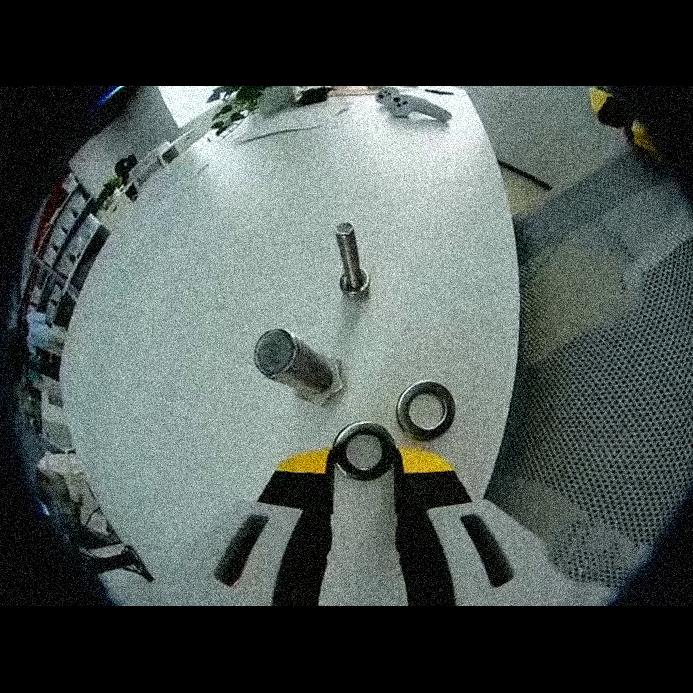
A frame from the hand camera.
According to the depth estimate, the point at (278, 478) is 3 inches from the camera.
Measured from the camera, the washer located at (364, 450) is 5 inches away.
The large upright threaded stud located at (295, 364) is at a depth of 3 inches.
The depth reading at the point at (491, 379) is 5 inches.
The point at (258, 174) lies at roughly 9 inches from the camera.
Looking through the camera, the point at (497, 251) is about 6 inches away.
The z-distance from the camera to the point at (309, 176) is 8 inches.
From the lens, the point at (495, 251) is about 6 inches away.
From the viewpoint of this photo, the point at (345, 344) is 6 inches away.
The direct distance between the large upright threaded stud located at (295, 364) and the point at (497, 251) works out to 7 inches.
